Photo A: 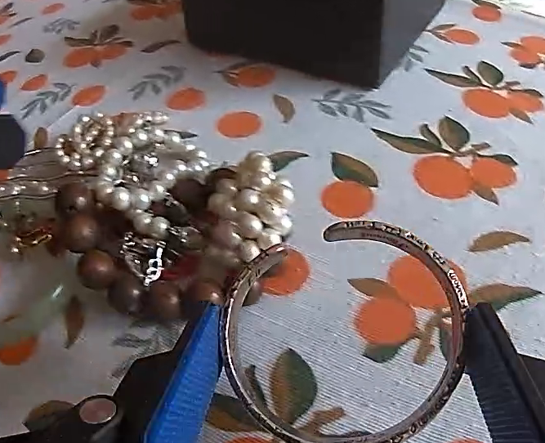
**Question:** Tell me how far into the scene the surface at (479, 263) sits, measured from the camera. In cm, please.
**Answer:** 17.1 centimetres

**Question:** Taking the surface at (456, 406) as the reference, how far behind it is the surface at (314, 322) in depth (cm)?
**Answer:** 2.6 centimetres

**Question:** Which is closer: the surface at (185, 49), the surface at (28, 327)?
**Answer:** The surface at (28, 327)

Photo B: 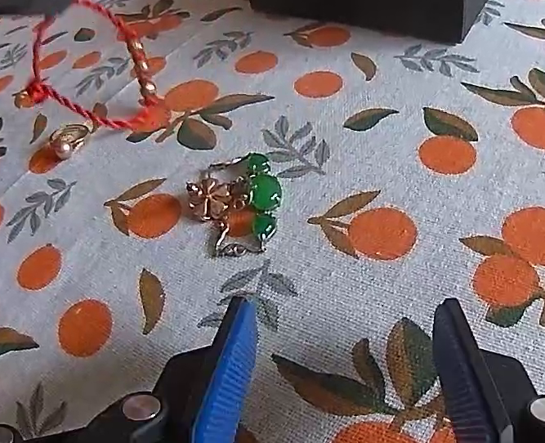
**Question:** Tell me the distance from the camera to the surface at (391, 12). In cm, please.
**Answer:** 22.5 centimetres

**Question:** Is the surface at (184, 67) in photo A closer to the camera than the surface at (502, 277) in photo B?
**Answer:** No

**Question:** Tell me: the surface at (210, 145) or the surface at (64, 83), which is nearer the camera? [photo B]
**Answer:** The surface at (210, 145)

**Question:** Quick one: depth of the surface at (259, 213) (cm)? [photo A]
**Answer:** 16.3 centimetres

